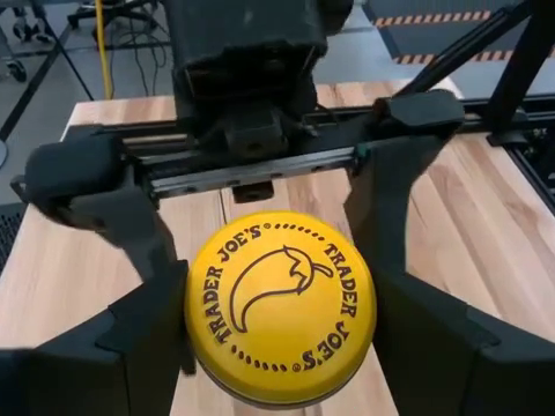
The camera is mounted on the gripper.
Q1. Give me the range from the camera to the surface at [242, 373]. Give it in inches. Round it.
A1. Around 3 inches.

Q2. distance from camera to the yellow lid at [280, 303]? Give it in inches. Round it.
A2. I'd estimate 3 inches.

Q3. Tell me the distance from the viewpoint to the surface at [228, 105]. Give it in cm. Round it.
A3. The depth is 15 centimetres.

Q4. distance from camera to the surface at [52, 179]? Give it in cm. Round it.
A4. The camera is 14 centimetres from the surface at [52, 179].

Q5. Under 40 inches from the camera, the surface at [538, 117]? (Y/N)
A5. Y

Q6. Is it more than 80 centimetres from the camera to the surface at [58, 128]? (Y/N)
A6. Y

